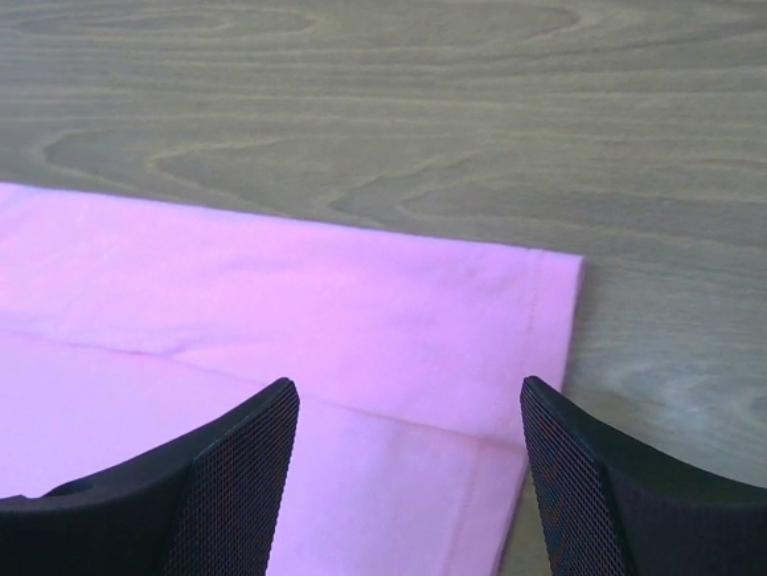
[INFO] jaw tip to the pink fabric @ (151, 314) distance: 208 mm
